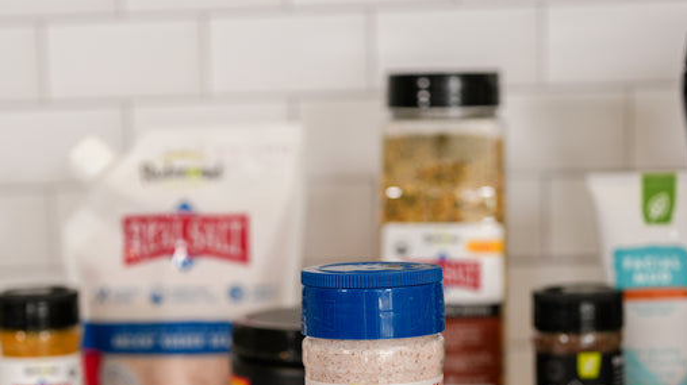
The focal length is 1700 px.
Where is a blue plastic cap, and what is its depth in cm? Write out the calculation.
Position in the image: (372, 300)
Opposite edges: (302, 301), (442, 299)
Apparent size = sqrt((442 - 302)^2 + (301 - 299)^2) = 140 px
Physical size ≈ 5.9 cm
Depth = focal length * physical size / apparent size = 1700 * 5.9 / 140 = 71.6 cm
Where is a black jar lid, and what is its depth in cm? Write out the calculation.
Position in the image: (444, 91)
Opposite edges: (388, 91), (498, 89)
Apparent size = sqrt((498 - 388)^2 + (91 - 89)^2) = 110 px
Physical size ≈ 6.2 cm
Depth = focal length * physical size / apparent size = 1700 * 6.2 / 110 = 95.8 cm
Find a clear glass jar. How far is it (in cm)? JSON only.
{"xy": [451, 211], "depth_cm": 95.9}
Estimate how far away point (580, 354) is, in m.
0.890
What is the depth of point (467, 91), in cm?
95.8
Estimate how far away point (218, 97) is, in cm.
109.6
